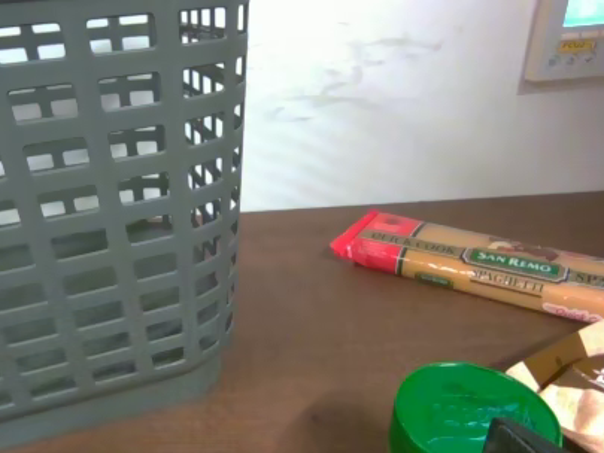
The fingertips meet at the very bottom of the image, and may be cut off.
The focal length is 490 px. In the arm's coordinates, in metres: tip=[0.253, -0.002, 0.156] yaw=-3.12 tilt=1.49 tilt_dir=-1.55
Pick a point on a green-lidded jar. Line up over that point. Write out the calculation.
Green-lidded jar: pixel (455, 395)
Going straight down, the gripper lands: below the picture
Offset right in the picture ≈ 0.094 m
Offset up in the picture ≈ 0.095 m
Picture right, in the arm's axes = (cos(yaw), sin(yaw)) = (cos(-3.12), sin(-3.12)) = (-1.000, -0.022)
Picture up, in the arm's axes = (-sin(yaw), cos(yaw)) = (0.022, -1.000)
Move = offset right × picture right + offset up × picture up = 0.094 × (-1.000, -0.022) + 0.095 × (0.022, -1.000) = (-0.092, -0.097) m
Target = tip + move = (0.253, -0.002) + (-0.092, -0.097) = (0.161, -0.099) m
Distance to move = √((-0.092)² + (-0.097)²) = 0.134 m
Lined up already (within 0.02 m)? 0.134 ≥ 0.02, so no
